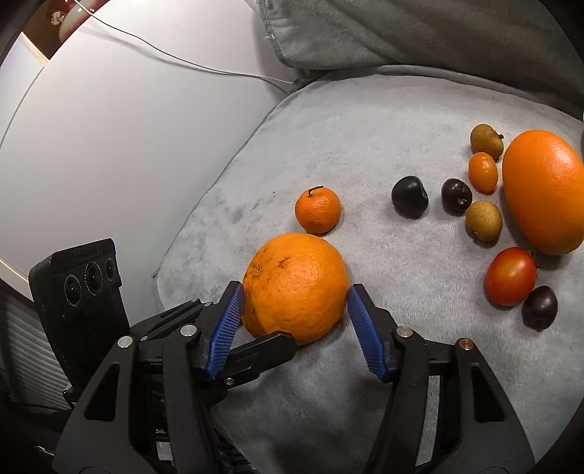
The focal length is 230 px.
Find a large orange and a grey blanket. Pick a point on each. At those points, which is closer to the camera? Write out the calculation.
Large orange: pixel (296, 279), depth ≈ 10.8 cm
Grey blanket: pixel (347, 133), depth ≈ 21.9 cm
Depths: 10.8 < 21.9
Answer: large orange
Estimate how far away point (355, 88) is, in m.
0.258
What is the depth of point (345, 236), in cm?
16.3
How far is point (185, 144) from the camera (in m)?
0.296
